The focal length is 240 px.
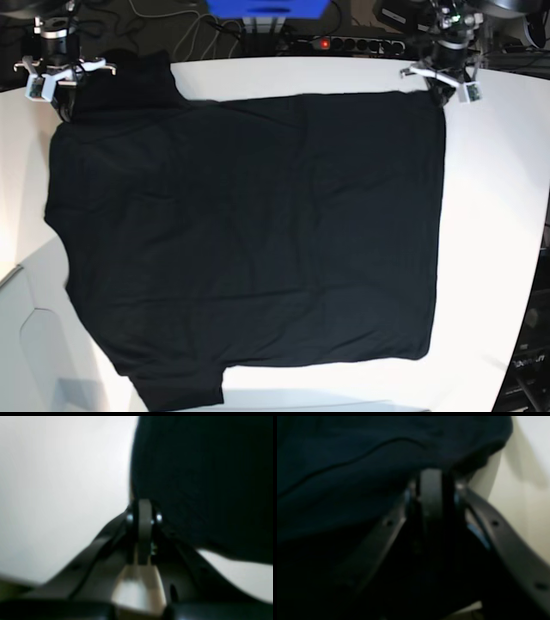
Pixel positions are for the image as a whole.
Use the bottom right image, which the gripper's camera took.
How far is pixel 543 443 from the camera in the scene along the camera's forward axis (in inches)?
8.91

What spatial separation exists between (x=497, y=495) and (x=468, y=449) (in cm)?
5.2

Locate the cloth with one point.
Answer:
(319,427)

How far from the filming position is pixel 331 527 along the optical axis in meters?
0.182

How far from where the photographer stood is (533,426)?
233 millimetres

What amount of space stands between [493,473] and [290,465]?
0.176 metres

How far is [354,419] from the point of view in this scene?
0.727 ft

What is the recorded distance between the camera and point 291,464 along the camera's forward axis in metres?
0.206

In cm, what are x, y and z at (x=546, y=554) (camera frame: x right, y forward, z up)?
(11.6, 19.5, -3.2)

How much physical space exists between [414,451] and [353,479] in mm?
55

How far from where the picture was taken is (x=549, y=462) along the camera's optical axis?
220 mm

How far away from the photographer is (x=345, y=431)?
0.217 metres

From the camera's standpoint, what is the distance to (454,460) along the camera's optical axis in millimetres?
192

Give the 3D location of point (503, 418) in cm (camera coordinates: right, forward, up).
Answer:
(8.4, 20.8, 9.4)
